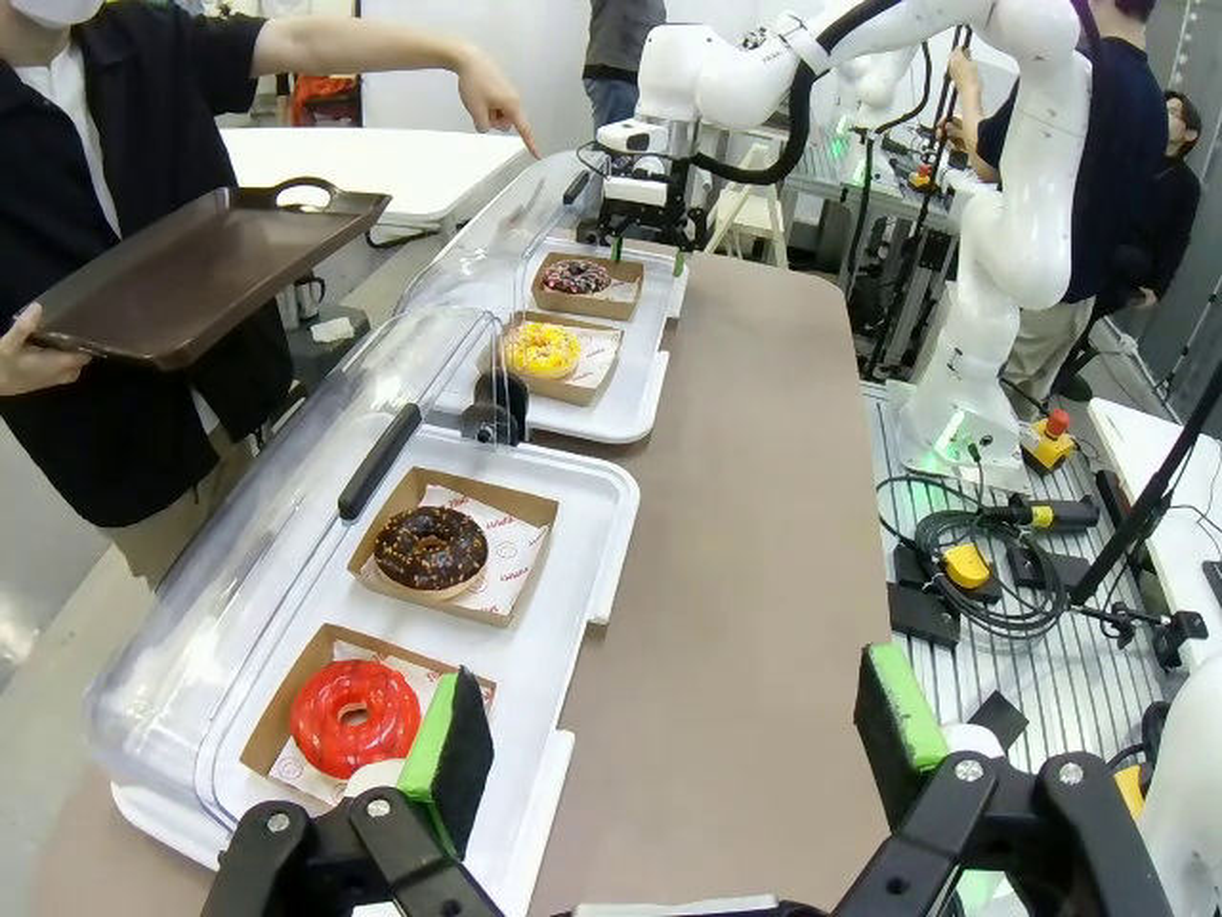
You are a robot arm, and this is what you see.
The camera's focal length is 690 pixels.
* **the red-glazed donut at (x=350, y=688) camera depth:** 43 cm
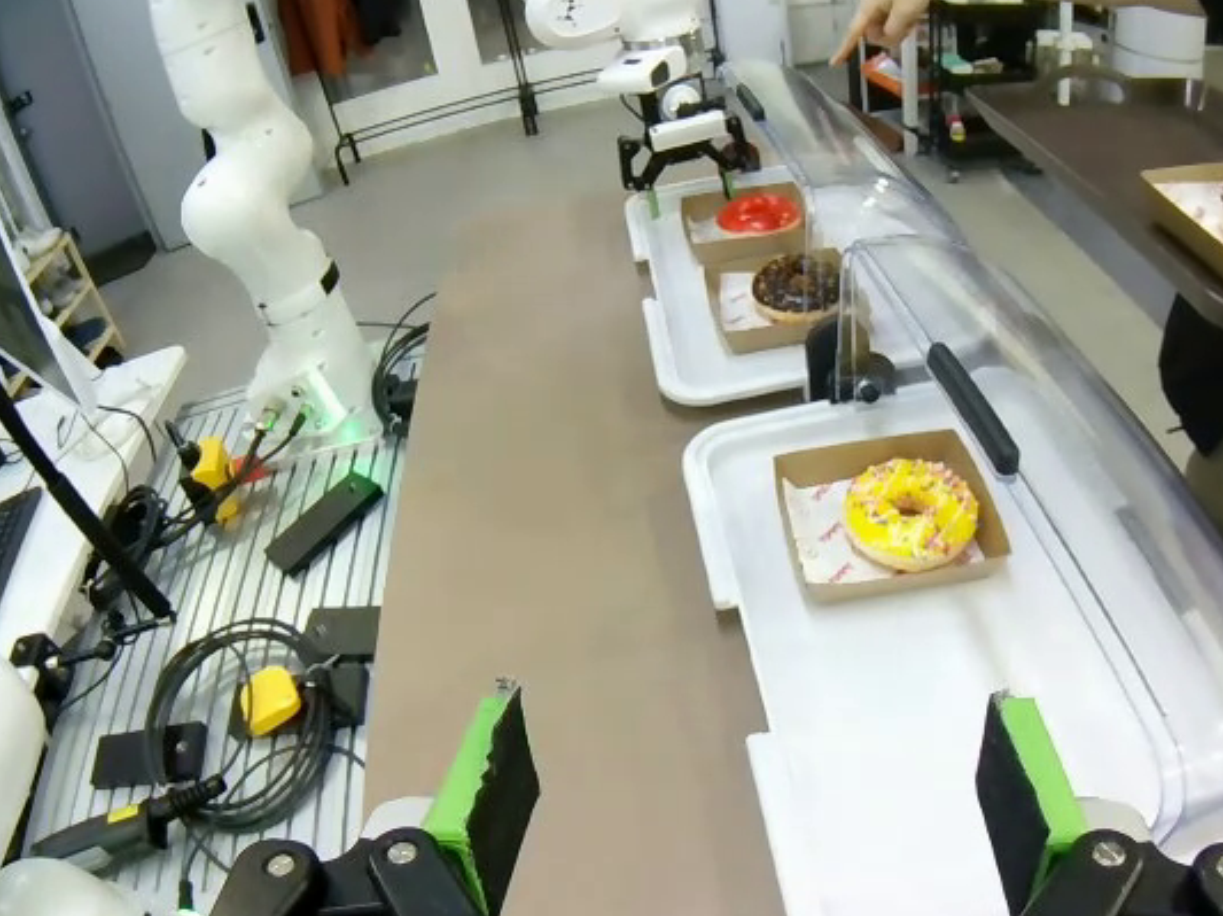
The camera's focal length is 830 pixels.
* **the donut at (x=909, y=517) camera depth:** 56 cm
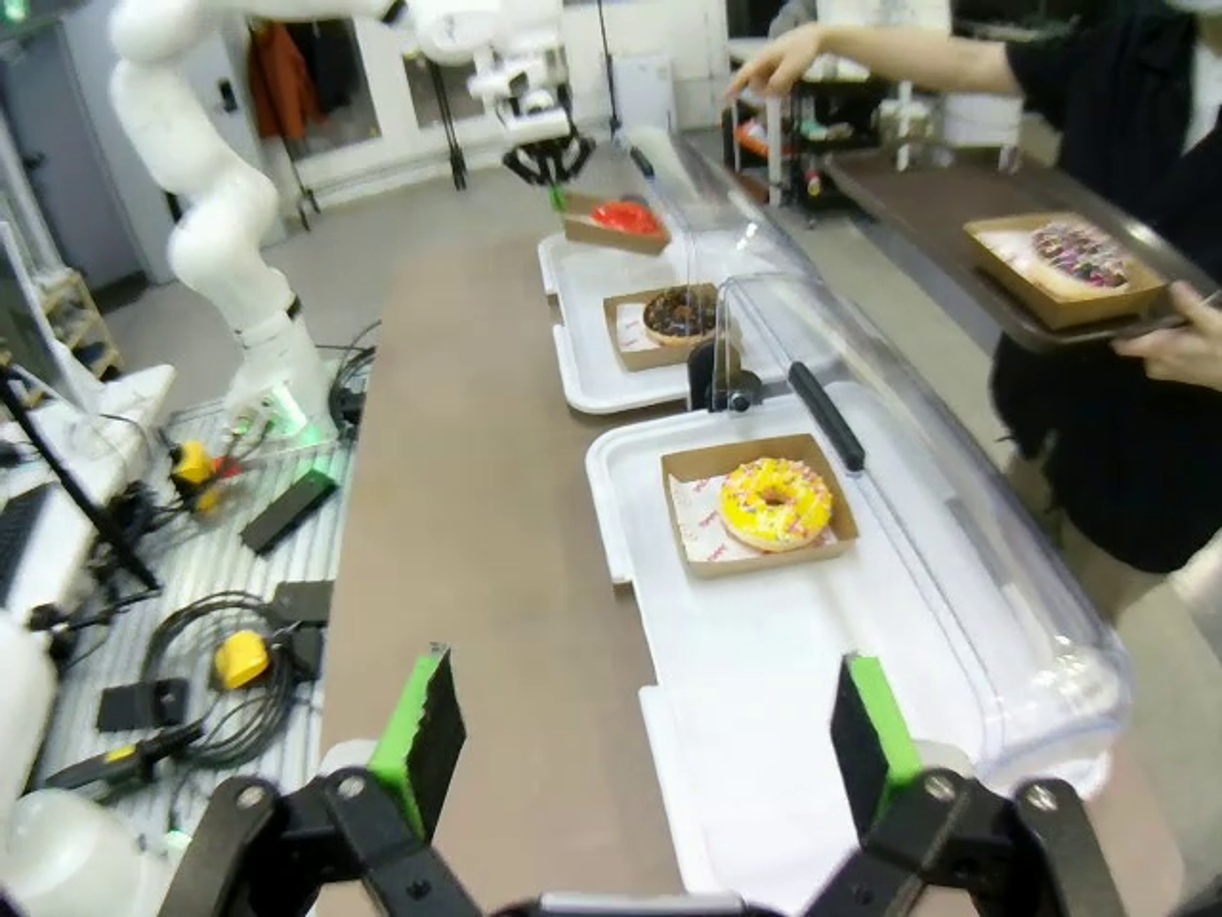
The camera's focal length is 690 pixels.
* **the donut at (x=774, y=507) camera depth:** 56 cm
